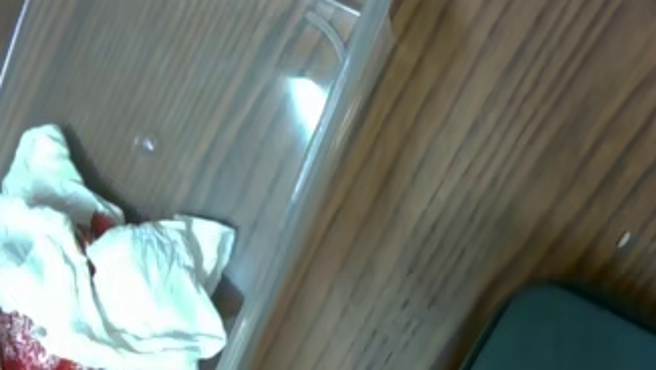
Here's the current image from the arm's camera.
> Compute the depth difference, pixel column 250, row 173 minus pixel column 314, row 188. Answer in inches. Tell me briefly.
3.3 inches more distance.
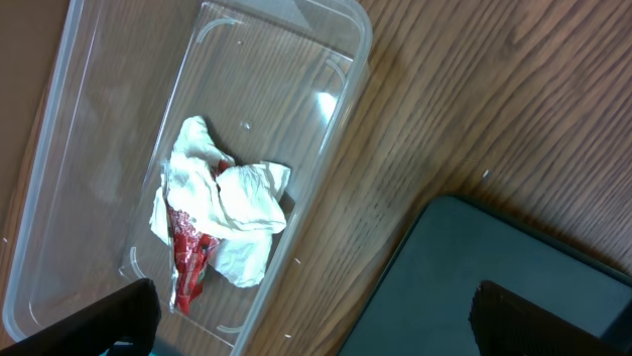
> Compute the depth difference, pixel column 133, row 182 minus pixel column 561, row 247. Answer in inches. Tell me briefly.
3.4 inches more distance.
